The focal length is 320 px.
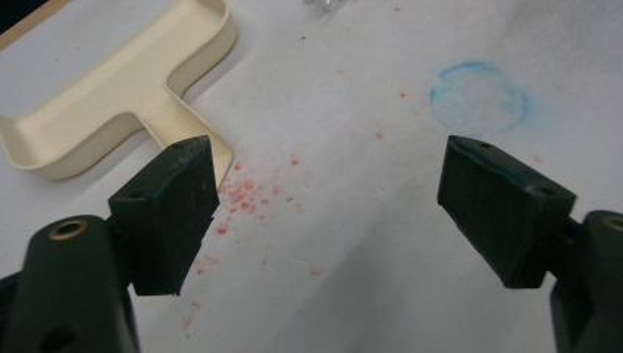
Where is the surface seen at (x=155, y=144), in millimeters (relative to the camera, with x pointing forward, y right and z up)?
(201, -99, 20)

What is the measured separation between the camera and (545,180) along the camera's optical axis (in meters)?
0.076

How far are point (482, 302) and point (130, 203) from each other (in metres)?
0.125

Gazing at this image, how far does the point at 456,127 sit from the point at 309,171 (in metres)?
0.077

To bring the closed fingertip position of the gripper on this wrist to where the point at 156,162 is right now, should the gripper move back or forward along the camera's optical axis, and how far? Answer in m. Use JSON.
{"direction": "back", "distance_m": 0.018}

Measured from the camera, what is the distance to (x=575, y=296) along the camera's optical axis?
66mm

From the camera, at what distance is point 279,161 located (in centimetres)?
17.3

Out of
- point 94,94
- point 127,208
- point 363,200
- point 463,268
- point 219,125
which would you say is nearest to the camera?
point 127,208

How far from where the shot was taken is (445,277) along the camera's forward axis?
128mm

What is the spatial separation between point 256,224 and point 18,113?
0.238 metres

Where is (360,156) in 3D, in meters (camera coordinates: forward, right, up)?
(0.163, 0.025, 0.010)

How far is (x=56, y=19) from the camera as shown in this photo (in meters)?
0.315

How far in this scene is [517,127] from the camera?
0.151 metres

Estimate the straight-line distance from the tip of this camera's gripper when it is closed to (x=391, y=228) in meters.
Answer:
0.054

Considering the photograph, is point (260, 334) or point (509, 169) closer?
point (509, 169)

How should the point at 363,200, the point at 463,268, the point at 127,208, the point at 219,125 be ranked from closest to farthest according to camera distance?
the point at 127,208, the point at 463,268, the point at 363,200, the point at 219,125

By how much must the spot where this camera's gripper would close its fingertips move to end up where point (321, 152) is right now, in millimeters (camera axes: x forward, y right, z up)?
(62, 0, 8)

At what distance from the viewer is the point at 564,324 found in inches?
2.62

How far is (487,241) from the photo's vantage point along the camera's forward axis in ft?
0.286

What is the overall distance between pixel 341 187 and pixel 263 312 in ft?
0.220

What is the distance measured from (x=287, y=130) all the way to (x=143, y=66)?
0.142 m

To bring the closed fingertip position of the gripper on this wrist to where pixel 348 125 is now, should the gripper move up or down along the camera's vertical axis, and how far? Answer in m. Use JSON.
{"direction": "up", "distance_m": 0.023}

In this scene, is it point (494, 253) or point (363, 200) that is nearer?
point (494, 253)

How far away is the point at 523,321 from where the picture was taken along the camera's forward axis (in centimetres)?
11.6

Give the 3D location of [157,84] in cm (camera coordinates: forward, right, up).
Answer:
(22.8, -11.1, 6.6)

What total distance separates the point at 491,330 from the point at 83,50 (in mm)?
352

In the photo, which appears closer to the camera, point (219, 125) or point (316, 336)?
point (316, 336)
